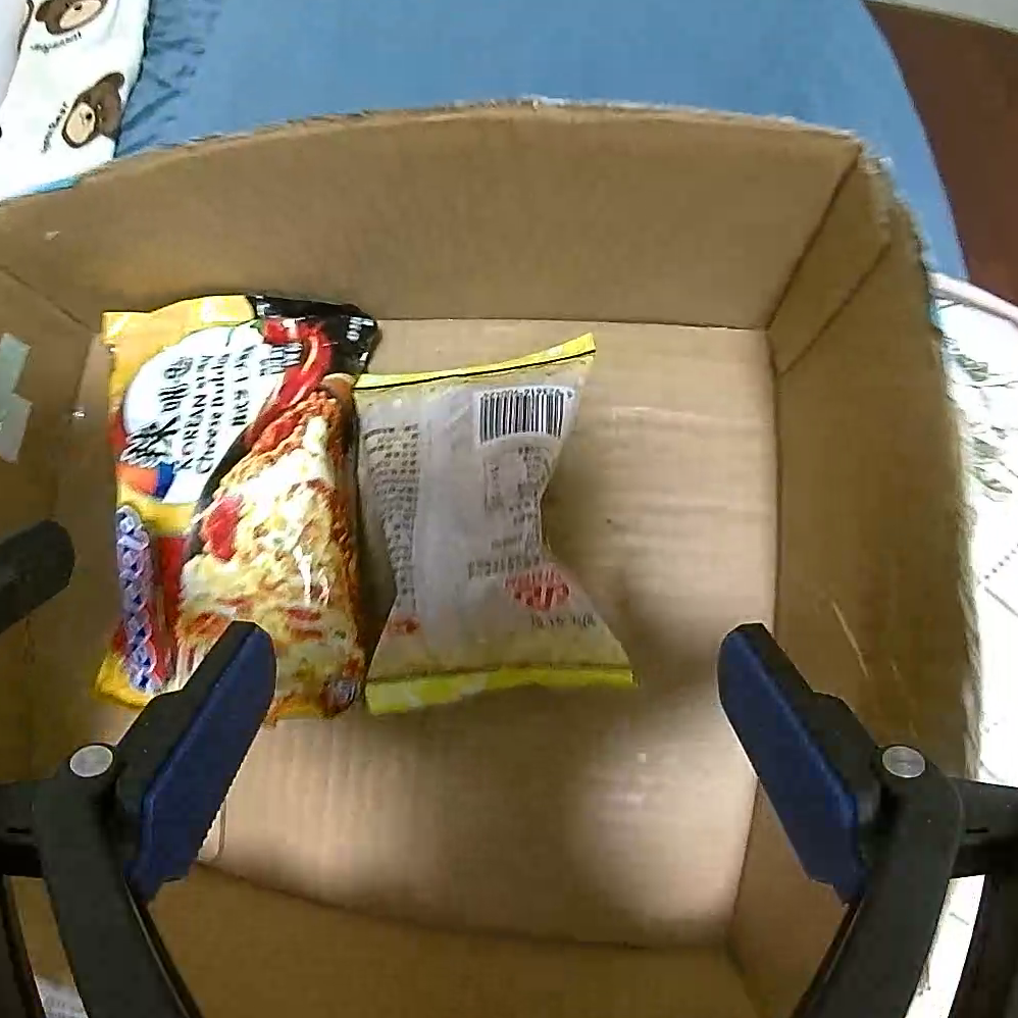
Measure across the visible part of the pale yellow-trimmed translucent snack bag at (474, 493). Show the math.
True size: about 10.8 cm
Opposite edges: (459, 369), (499, 690)
Size in pixels = sqrt((499 - 459)^2 + (690 - 369)^2) = 323 px
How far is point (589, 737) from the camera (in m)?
0.200
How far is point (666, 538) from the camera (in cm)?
21.5
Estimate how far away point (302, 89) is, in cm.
75.8
